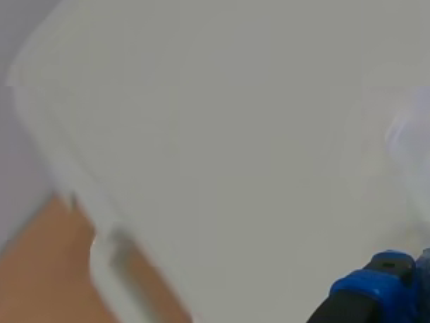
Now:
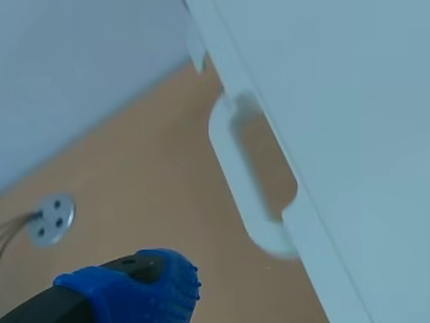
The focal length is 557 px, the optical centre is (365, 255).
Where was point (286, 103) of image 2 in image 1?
[163, 233]
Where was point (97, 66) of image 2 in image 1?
out of view
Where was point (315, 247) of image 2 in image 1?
out of view
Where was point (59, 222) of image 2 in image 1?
out of view
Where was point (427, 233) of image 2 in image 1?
out of view
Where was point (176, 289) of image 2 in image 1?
on the gripper
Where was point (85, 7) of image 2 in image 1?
out of view
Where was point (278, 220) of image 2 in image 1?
out of view
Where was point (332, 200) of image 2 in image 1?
out of view
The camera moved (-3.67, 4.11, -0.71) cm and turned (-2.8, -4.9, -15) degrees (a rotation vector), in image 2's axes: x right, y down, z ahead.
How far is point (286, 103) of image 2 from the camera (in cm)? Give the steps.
Match in image 1: (163, 233)
Lens distortion: small
With the camera's turn undone = (163, 233) rotated by (2.8, 4.9, 15) degrees = (230, 162)
Parallax in y = 162 - 103 = 59 px
Pixels from centre = 162 - 255 = -93 px
Depth = (focal length * move down - pixels from centre * move ahead) / parallax = (557 * 4.11 - (-93) * (-0.71)) / 59 = (2289.27 - 66.03) / 59 = 2223.24 / 59 = 37.7 cm
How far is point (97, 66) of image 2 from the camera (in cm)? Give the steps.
Match in image 1: out of view, so can't triangulate
Depth by eye: about 71.3 cm
